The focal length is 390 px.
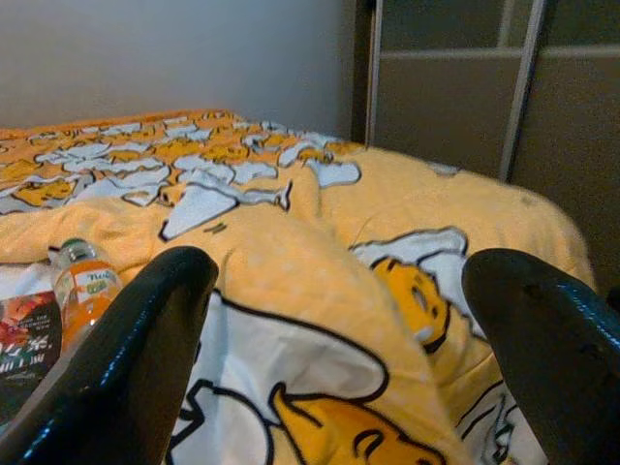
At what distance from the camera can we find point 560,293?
0.07 meters

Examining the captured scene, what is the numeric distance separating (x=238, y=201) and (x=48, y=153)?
2.326 ft

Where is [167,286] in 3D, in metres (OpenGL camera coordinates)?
(-0.028, -0.011, -0.077)

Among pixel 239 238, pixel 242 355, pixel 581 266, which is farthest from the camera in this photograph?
pixel 581 266

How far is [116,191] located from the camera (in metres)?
0.67

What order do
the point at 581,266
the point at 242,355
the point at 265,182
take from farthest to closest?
1. the point at 265,182
2. the point at 581,266
3. the point at 242,355

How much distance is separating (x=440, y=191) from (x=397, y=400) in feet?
1.28

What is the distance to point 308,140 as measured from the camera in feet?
2.88

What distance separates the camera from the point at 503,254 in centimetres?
9.3

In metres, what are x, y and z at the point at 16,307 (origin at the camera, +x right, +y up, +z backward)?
(-0.265, -0.070, -0.360)

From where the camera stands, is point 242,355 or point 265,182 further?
point 265,182

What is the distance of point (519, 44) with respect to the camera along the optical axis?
1.09m

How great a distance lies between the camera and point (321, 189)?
61.9cm

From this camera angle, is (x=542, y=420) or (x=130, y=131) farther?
(x=130, y=131)

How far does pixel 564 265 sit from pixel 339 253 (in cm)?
33.4

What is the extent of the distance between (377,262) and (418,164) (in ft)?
1.22

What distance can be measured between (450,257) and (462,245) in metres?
0.03

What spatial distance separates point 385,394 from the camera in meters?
0.30

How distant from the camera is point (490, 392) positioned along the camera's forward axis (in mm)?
411

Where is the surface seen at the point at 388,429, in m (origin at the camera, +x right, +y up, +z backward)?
(0.061, -0.151, -0.300)

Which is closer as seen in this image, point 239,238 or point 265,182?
point 239,238

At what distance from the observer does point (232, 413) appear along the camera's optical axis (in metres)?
0.28

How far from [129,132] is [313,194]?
2.492 feet
